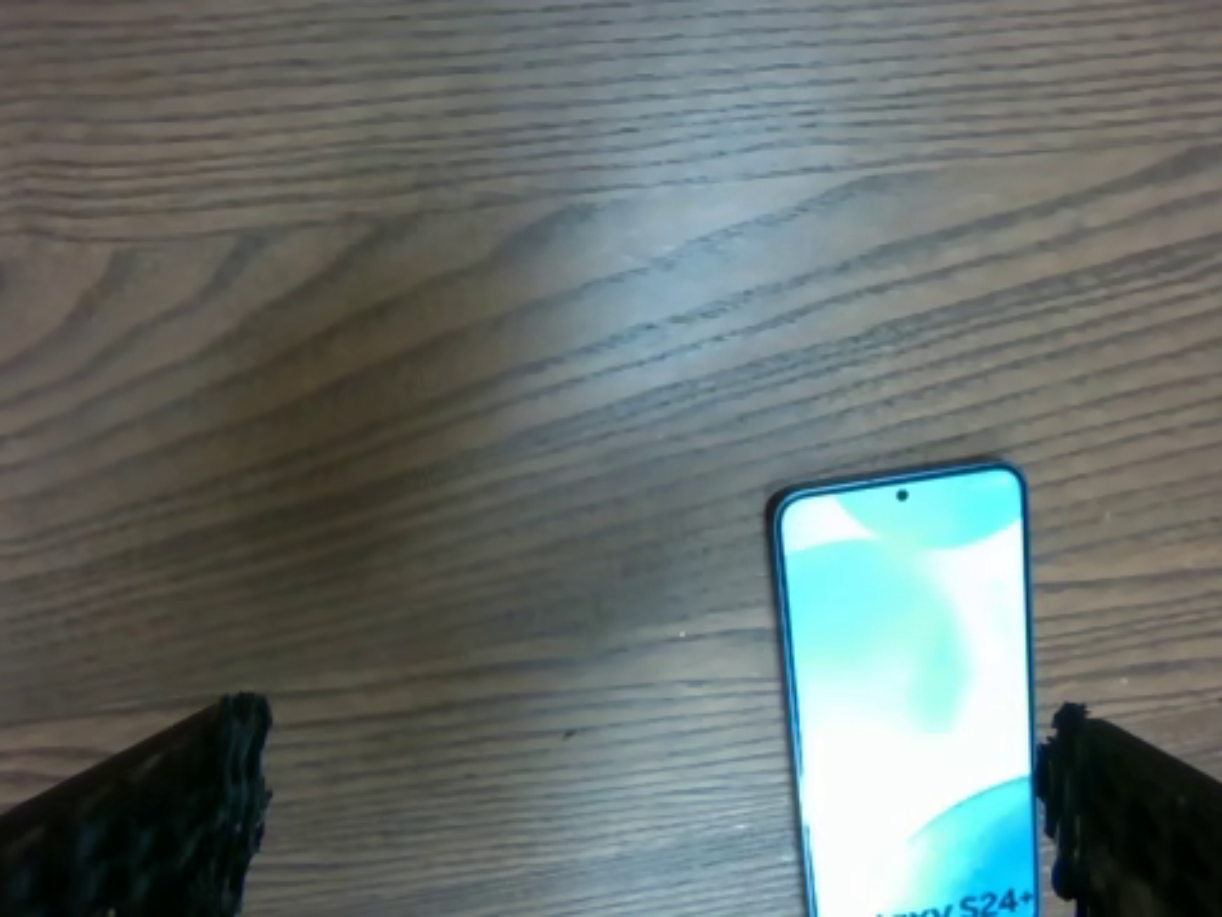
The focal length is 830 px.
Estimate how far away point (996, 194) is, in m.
0.232
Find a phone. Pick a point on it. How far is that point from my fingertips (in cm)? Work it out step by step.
Where the fingertips would meet: pixel (655, 754), depth: about 9.5 cm
Phone: pixel (897, 546), depth: about 23.7 cm
Forward = object depth - fingertip depth = 23.7 - 9.5 = 14.2 cm
Right of the fingertips: about 6.8 cm
Down from the fingertips: about -0.9 cm
Distance = sqrt(forward^2 + right^2 + down^2) = sqrt(14.2^2 + 6.8^2 + (-0.9)^2) = 15.8 cm
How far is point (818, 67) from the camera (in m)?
0.220
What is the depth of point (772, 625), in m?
0.246
